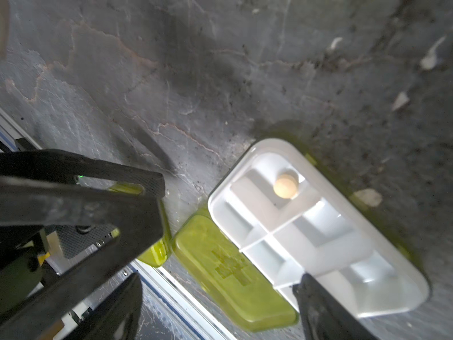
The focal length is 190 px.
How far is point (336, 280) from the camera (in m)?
0.109
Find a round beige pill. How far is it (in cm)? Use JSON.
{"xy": [285, 185], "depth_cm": 9.5}
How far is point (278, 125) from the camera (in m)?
0.095
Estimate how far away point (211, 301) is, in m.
0.200
